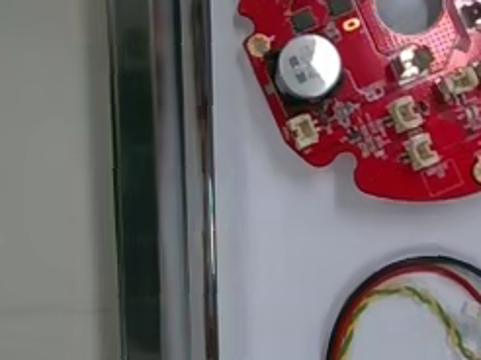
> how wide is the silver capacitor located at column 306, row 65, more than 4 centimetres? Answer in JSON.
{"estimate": false}
